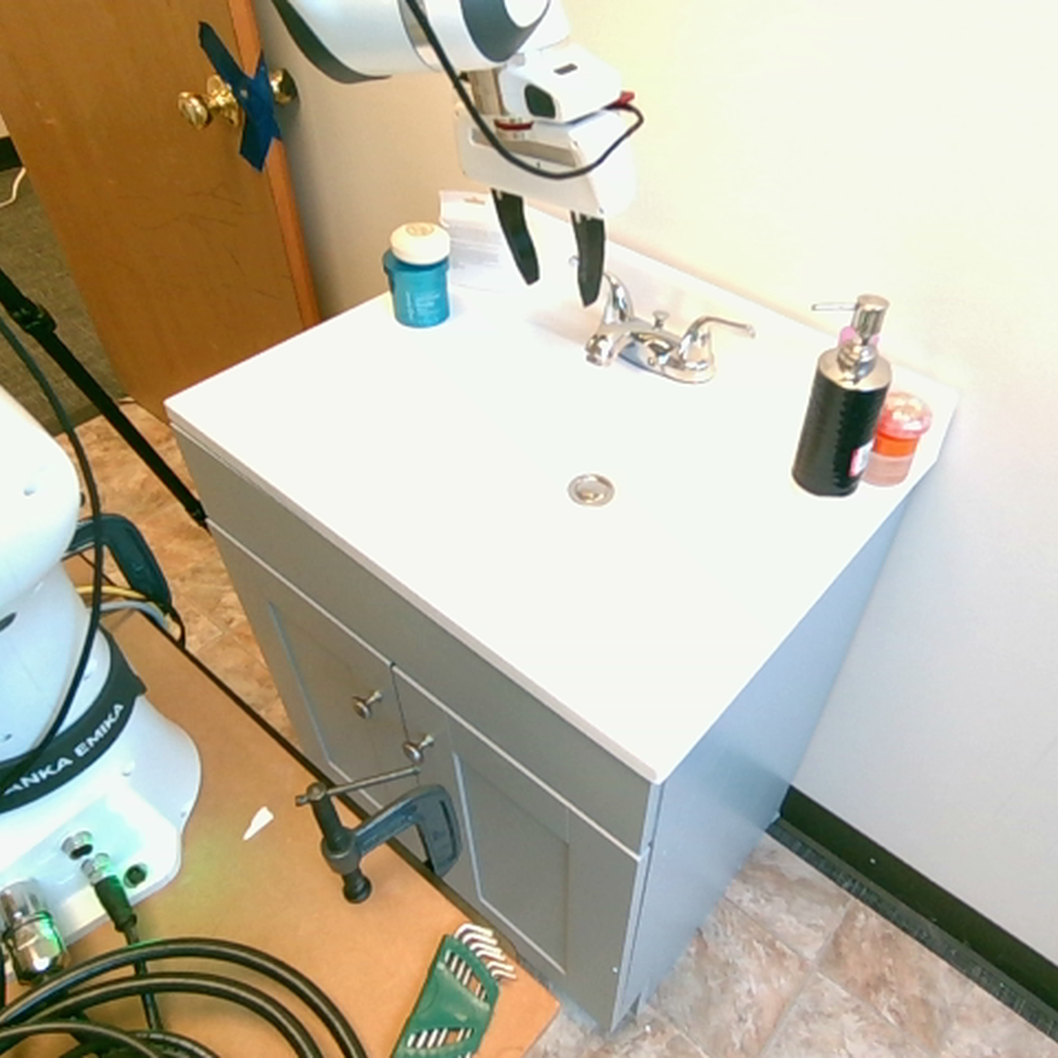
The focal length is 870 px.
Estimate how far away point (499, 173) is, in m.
0.77
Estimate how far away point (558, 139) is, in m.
0.69
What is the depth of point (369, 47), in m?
0.59
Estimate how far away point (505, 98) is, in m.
0.67
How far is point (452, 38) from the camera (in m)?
0.57
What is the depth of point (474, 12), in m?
0.56
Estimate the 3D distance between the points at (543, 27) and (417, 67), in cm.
10.8
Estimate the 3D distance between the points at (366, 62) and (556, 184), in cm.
17.3
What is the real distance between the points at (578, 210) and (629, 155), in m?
0.07
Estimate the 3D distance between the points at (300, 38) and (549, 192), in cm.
21.8
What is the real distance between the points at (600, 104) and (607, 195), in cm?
6.5
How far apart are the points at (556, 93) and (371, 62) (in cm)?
13.3
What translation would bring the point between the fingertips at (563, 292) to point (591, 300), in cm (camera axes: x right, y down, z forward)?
2.8, 1.8, -3.5
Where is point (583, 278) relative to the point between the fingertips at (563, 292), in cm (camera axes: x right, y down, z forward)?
2.0, 0.3, -5.3
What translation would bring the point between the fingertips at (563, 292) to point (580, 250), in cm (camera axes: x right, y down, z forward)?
1.9, -1.6, -7.4
